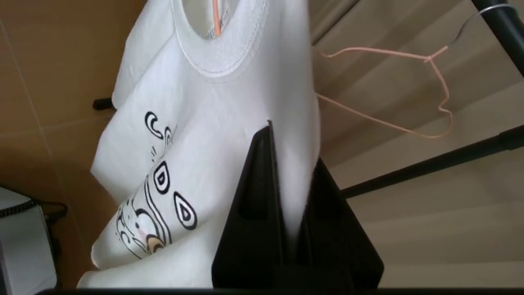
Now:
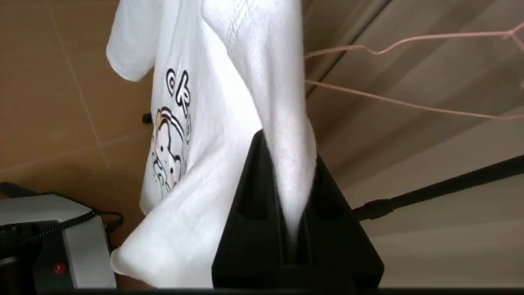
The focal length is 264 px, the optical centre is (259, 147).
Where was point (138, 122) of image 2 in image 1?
[89, 108]
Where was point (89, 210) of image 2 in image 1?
[27, 199]
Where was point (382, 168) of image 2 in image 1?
[329, 166]
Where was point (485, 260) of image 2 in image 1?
[407, 248]
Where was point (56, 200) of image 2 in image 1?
out of view
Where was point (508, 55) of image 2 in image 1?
[432, 75]
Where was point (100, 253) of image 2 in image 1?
[38, 247]
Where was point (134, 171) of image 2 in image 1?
[81, 160]
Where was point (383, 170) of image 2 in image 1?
[330, 169]
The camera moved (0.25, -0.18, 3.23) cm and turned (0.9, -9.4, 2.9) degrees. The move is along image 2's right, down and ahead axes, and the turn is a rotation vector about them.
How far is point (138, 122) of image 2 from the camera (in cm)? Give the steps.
In image 1: (89, 108)
Lens distortion: small
With the camera's turn undone = (89, 108) rotated by (-0.9, 9.4, -2.9) degrees = (144, 122)
Shift in x = 144 - 138 = 6 px, too small to triangulate
Estimated depth: about 119.2 cm
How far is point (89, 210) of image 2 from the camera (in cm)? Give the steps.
In image 1: (27, 199)
Lens distortion: small
With the camera's turn undone = (27, 199) rotated by (-0.9, 9.4, -2.9) degrees = (97, 206)
Shift in x = 97 - 89 = 8 px, too small to triangulate
Estimated depth: about 87.1 cm
